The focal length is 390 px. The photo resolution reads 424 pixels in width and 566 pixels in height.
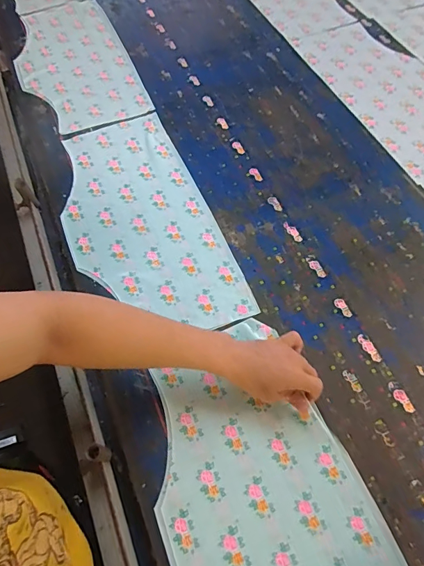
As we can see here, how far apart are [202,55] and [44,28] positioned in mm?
421

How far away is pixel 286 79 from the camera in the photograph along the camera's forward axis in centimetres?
91.1

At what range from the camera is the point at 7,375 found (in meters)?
0.355

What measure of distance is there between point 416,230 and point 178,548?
2.034 feet

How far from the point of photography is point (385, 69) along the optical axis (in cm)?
93.7

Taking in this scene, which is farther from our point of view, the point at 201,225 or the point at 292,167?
the point at 292,167

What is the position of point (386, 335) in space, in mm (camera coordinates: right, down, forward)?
(262, 79, 605)

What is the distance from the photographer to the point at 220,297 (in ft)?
2.055

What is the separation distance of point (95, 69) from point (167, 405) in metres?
0.800

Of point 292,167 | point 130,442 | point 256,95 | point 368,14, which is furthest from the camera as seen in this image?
point 368,14

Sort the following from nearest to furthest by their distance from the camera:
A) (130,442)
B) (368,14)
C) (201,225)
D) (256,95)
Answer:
(130,442) → (201,225) → (256,95) → (368,14)

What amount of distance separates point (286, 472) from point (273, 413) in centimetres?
7.3

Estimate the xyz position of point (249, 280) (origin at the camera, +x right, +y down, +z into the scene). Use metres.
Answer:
(0.060, -0.004, 0.643)

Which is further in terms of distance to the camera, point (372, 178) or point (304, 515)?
point (372, 178)

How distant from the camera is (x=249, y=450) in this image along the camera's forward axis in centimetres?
51.8

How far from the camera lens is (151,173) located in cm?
74.7

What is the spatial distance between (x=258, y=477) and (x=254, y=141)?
24.20 inches

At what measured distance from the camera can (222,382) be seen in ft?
1.831

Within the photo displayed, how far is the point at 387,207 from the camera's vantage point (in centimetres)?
72.8

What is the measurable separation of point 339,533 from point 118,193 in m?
0.622

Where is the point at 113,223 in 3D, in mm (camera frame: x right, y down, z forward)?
(-179, -107, 691)

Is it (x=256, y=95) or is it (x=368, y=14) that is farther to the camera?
(x=368, y=14)

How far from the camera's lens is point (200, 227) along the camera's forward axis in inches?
27.15
